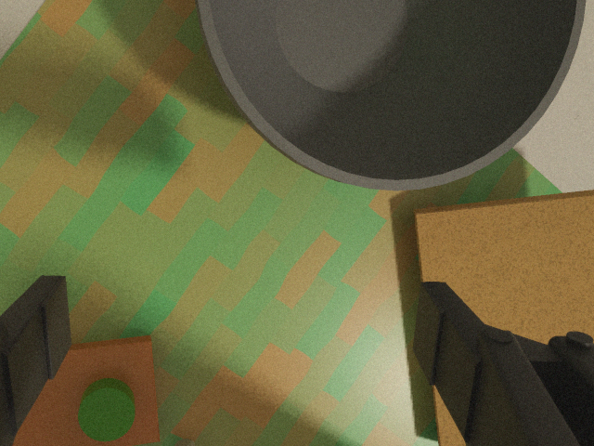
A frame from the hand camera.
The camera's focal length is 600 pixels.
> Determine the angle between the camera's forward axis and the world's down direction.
17°
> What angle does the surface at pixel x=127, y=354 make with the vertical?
90°
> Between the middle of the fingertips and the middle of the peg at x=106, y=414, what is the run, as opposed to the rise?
6.2 centimeters
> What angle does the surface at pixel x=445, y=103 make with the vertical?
39°
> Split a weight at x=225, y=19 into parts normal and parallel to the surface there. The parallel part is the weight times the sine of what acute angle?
52°
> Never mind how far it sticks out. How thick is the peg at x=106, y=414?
1.9 centimeters
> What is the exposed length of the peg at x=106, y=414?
1.0 centimeters
